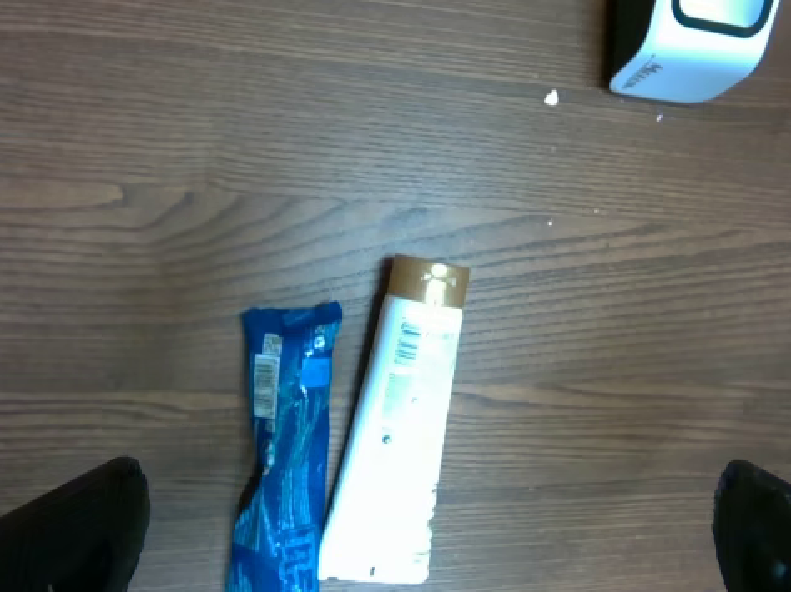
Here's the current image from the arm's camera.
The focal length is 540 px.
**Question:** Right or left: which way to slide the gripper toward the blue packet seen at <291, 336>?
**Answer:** left

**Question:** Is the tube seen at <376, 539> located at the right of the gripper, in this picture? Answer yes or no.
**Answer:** no

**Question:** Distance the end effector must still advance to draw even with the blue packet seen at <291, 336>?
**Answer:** 20.5 centimeters

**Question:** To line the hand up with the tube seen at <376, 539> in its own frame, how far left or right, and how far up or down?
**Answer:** left: 3.1 centimeters, down: 21.6 centimeters

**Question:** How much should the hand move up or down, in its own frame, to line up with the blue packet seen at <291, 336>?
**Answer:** down: 8.8 centimeters

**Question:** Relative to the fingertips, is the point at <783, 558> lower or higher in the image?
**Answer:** lower

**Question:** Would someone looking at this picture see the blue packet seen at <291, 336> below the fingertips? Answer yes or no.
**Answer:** no

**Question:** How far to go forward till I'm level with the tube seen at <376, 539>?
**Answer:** 17.0 centimeters

